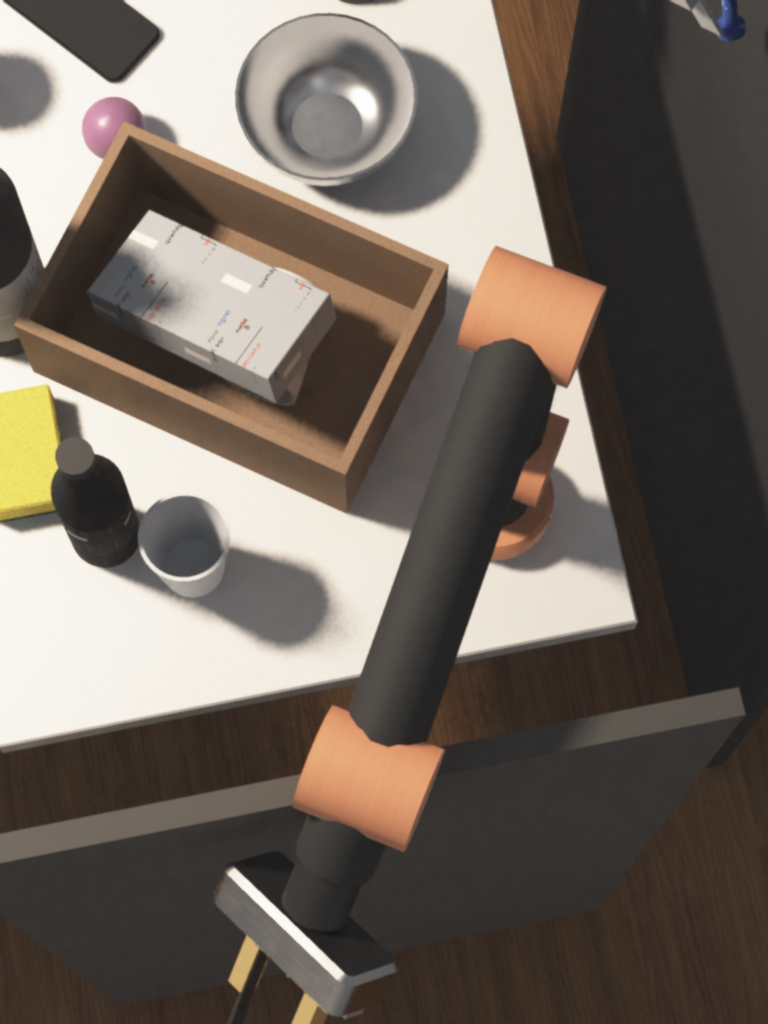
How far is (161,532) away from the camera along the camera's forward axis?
2.081 m

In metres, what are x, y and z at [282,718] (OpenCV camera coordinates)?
(-0.121, 0.246, 2.990)

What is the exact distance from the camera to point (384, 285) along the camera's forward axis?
2.161m

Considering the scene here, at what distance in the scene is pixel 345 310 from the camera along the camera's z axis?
7.168 feet

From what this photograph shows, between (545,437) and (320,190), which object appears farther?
(320,190)

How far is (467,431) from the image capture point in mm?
1703

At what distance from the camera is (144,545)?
203.5 centimetres

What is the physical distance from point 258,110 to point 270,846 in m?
0.677

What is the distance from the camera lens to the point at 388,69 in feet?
7.252

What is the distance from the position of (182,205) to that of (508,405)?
600mm

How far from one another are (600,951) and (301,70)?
1.180 metres

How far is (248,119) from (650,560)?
103.8cm

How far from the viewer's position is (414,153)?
87.69 inches

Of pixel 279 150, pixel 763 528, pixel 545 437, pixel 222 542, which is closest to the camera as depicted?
pixel 545 437

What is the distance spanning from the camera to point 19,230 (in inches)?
77.82

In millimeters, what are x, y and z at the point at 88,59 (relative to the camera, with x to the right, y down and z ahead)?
(-264, -404, 2241)

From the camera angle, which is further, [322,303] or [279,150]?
[279,150]
